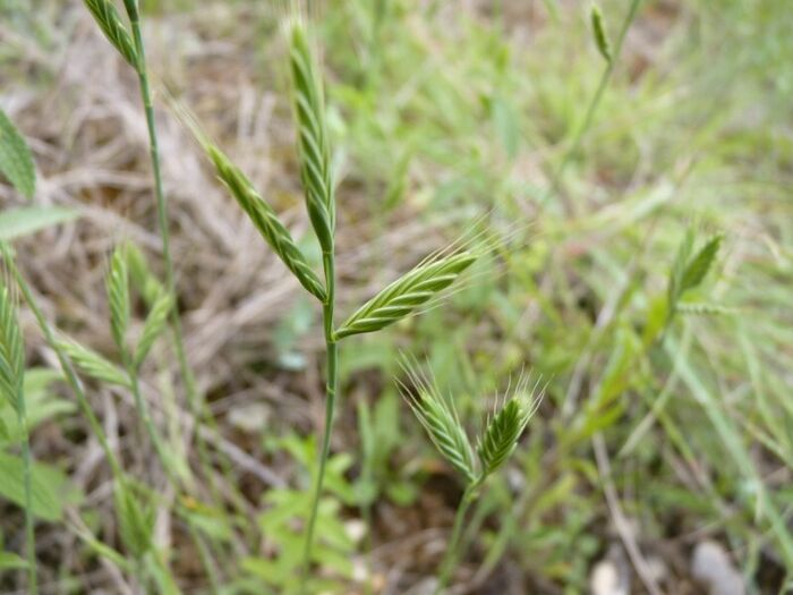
When the flattened spikelet seen at (x=310, y=135) and the slender green stem seen at (x=329, y=405) are compared by distance to the camera, the closer is the flattened spikelet.
For the slender green stem seen at (x=329, y=405), the width is 0.001 m.
The flattened spikelet seen at (x=310, y=135) is approximately 0.003 m in width.
Based on the photo, the length of the flattened spikelet seen at (x=310, y=135) is estimated at 0.028 m.
